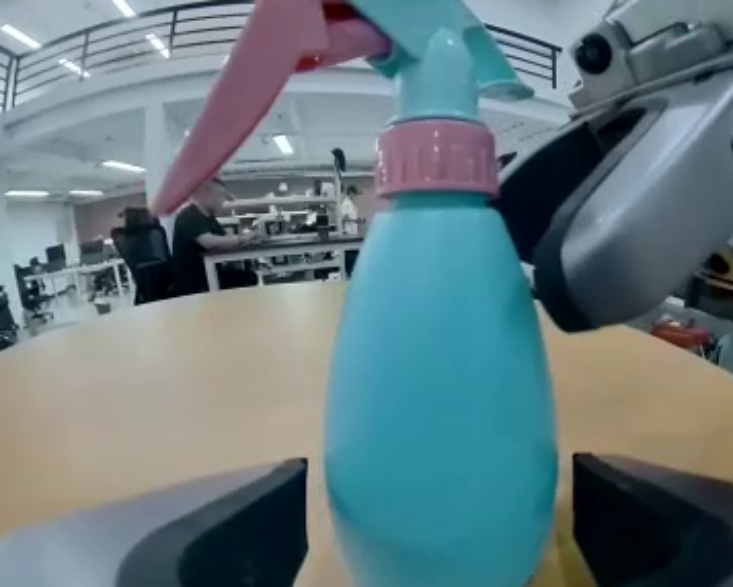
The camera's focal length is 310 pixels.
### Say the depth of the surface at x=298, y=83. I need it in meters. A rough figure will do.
3.34 meters

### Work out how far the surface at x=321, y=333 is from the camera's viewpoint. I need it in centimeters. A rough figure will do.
36 centimeters

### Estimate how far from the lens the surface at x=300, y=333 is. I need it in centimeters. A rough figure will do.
37 centimeters

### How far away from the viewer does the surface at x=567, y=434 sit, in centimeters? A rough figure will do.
15 centimeters

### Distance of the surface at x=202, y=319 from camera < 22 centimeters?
no

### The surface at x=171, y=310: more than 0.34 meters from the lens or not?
yes

